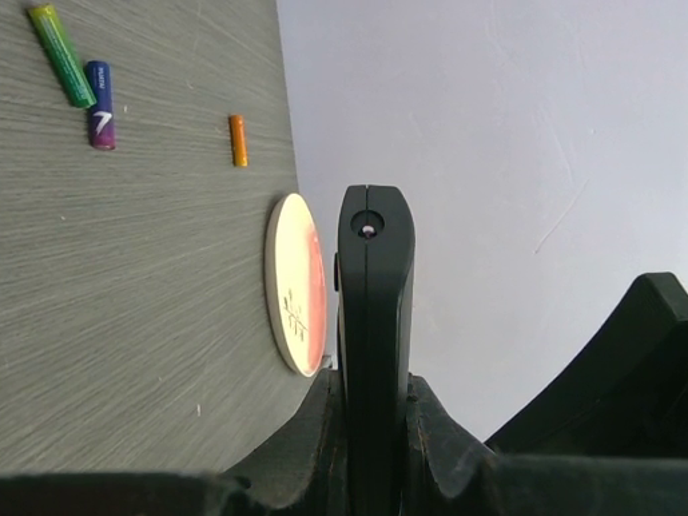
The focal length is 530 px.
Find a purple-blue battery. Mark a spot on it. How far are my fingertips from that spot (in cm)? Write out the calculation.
Where the fingertips would meet: pixel (375, 385), depth ≈ 14.9 cm
Purple-blue battery: pixel (102, 131), depth ≈ 26.1 cm
Ahead = object depth - fingertip depth = 26.1 - 14.9 = 11.2 cm
Right of the fingertips ≈ -14.0 cm
Down from the fingertips ≈ -11.3 cm
Total distance = √(ahead² + right² + down²) = √(11.2² + (-14.0)² + (-11.3)²) = 21.2 cm
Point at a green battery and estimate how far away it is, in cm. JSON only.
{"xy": [46, 20], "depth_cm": 22.7}
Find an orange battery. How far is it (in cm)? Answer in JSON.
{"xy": [235, 120], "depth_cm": 44.8}
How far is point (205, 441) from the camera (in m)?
0.37
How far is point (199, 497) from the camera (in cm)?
3.3
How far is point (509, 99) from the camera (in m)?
0.66
